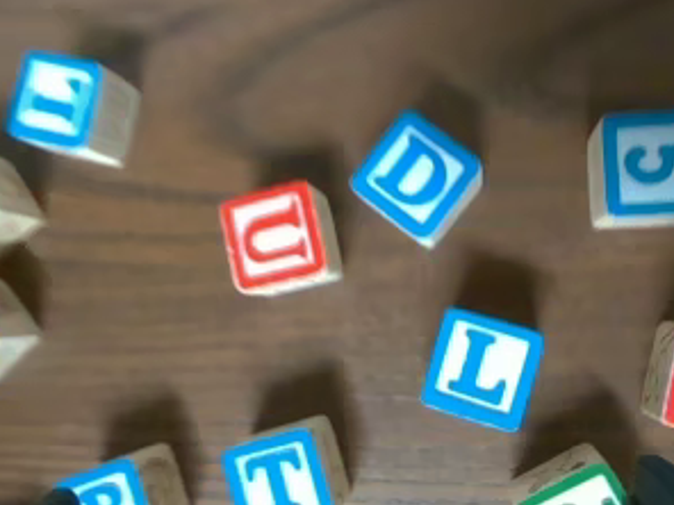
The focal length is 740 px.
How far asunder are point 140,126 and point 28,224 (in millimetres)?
56

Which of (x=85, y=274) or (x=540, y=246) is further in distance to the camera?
(x=85, y=274)

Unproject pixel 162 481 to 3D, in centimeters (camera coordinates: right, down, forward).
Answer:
(-5.9, 7.8, 24.9)

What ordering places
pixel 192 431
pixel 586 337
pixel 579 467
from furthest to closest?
pixel 192 431, pixel 586 337, pixel 579 467

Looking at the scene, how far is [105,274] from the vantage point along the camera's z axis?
277 mm

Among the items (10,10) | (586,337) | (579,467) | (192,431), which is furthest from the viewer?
(10,10)

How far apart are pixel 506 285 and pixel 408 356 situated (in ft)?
0.134

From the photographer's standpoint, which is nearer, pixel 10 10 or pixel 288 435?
pixel 288 435

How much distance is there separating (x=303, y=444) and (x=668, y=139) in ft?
0.461

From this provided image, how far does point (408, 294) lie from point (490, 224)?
0.037 metres

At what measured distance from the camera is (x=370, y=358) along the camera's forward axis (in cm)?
25.5

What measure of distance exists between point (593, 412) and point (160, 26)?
0.684 ft

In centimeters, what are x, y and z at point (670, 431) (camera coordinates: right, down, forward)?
(10.7, 5.7, 23.4)

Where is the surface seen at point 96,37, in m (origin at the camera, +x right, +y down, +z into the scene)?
(-0.093, -0.083, 0.286)

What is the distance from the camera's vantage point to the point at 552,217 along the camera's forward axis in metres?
0.247

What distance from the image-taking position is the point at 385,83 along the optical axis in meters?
0.263

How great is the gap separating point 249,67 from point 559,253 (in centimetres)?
12.9

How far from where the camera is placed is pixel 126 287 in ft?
0.902

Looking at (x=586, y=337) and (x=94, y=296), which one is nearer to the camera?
(x=586, y=337)

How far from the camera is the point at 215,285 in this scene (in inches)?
10.55

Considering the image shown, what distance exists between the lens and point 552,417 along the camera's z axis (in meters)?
0.241

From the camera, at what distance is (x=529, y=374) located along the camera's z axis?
0.705 feet

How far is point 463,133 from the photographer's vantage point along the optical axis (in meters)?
0.256
